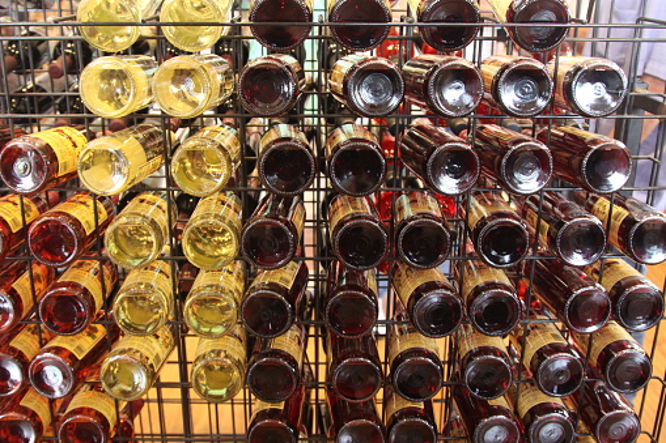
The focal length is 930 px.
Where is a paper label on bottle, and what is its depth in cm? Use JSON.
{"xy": [80, 340], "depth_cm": 133.4}
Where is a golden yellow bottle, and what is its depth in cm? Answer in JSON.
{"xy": [118, 85], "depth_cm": 123.1}
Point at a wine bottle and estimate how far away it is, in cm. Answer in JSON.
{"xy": [123, 158], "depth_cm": 120.7}
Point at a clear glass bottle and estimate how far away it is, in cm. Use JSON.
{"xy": [213, 231], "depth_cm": 127.7}
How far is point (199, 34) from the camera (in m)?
1.229
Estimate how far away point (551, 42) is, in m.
1.206
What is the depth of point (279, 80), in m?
1.195
